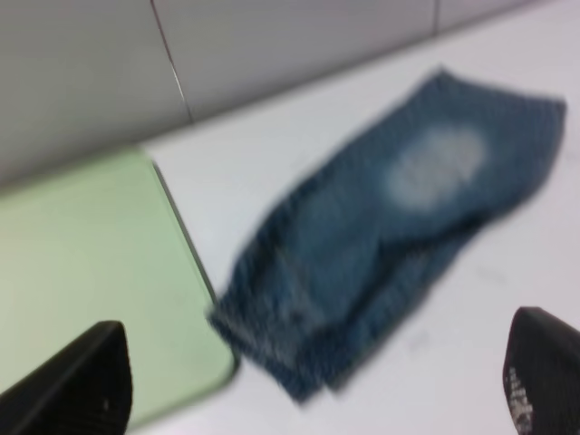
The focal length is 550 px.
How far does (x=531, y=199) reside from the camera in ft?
1.60

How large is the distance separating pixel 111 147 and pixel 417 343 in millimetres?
398

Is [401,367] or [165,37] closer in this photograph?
[401,367]

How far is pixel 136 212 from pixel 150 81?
5.38 inches

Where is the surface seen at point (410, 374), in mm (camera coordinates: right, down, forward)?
(85, 112, 393)

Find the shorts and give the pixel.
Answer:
(381,236)

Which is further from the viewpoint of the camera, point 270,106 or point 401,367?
point 270,106

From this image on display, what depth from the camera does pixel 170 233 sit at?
1.716 ft

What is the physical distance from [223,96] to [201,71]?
43 millimetres

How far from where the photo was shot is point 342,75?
0.64 meters

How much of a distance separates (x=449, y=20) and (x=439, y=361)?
0.43m

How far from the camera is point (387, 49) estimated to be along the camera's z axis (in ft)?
2.14

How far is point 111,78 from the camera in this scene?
551 mm

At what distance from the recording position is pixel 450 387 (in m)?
0.38

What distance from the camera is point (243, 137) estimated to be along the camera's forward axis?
59.2 cm

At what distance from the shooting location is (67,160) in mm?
613

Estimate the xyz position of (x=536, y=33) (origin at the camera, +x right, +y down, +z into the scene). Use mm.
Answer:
(288, -214, 650)
